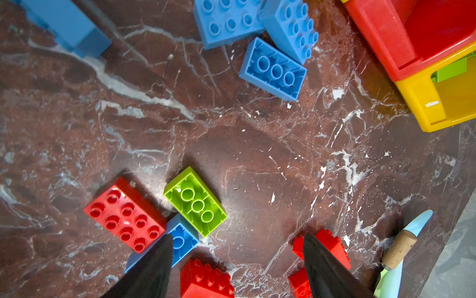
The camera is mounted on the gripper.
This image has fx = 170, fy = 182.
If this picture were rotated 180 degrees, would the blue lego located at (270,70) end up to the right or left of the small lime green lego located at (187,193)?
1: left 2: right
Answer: 1
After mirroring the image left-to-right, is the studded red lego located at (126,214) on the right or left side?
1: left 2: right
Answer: 2
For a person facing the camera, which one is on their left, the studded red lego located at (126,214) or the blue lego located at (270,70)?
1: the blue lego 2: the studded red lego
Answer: 1
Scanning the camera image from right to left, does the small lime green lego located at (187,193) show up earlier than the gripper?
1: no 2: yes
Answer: 1
